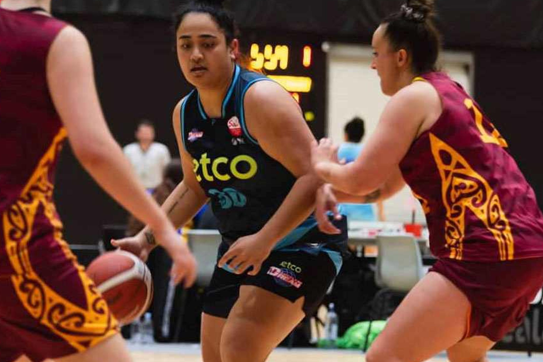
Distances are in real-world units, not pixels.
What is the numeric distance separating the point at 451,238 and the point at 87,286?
223 cm

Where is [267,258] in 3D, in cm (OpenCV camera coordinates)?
(-1, 29, 874)

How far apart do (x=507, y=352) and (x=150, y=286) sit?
12.8 meters

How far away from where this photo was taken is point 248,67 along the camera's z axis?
10126 millimetres

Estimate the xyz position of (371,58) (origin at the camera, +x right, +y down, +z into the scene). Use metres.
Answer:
(1.55, -1.90, 36.44)

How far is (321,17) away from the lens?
107 ft

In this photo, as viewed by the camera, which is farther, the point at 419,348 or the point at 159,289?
the point at 159,289

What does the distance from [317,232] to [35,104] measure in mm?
3141

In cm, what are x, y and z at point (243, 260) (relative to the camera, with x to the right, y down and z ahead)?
(-10, 28, 819)

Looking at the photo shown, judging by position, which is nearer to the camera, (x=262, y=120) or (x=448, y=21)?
(x=262, y=120)

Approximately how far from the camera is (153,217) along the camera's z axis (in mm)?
5891

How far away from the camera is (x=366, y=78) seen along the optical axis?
35.7 metres

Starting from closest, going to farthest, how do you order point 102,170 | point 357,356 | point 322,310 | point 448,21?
1. point 102,170
2. point 357,356
3. point 322,310
4. point 448,21

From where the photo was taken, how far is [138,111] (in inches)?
1333

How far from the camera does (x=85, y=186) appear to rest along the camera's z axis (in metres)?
33.1

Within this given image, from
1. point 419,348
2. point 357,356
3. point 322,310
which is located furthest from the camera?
point 322,310

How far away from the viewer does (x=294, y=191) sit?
8.26 meters

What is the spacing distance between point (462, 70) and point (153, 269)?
55.2ft

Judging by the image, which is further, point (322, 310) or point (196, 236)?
point (322, 310)

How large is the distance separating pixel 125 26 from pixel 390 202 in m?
5.41

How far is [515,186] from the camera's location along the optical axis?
8.01m

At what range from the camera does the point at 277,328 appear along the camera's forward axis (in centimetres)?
860

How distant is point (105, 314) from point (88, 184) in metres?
27.1
